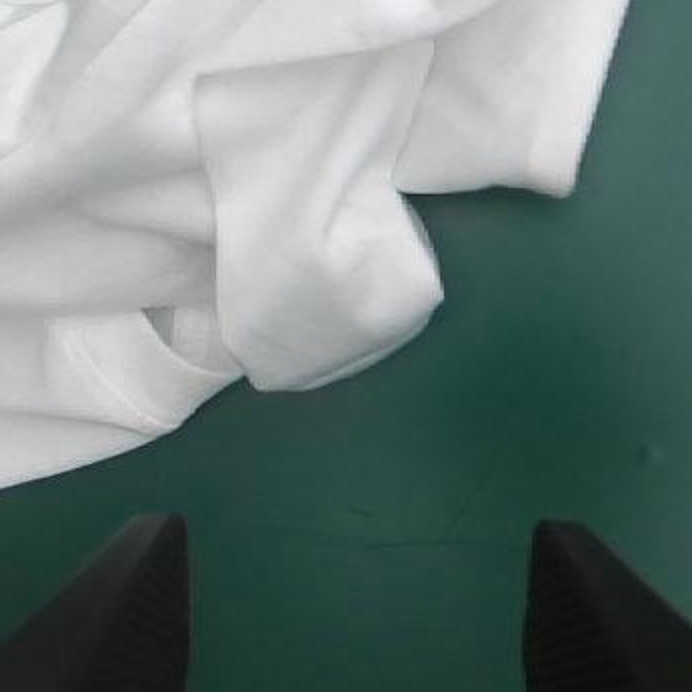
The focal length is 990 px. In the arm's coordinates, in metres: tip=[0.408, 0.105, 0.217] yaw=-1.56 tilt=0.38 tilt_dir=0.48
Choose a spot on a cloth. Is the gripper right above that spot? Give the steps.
Cloth: at (25, 211)
Where the gripper would land: (440, 443)
Offset right in the image ≈ -0.095 m
Offset up in the image ≈ 0.055 m
Image right, in the arm's axes = (cos(yaw), sin(yaw)) = (cos(-1.56), sin(-1.56)) = (0.011, -1.000)
Image up, in the arm's axes = (-sin(yaw), cos(yaw)) = (1.000, 0.011)
Move = offset right × image right + offset up × image up = -0.095 × (0.011, -1.000) + 0.055 × (1.000, 0.011) = (0.054, 0.096) m
Target = tip + move = (0.408, 0.105) + (0.054, 0.096) = (0.462, 0.201) m
Distance to move = √(0.054² + 0.096²) = 0.110 m
Lined up (within 0.02 m)? 0.110 ≥ 0.02, so no
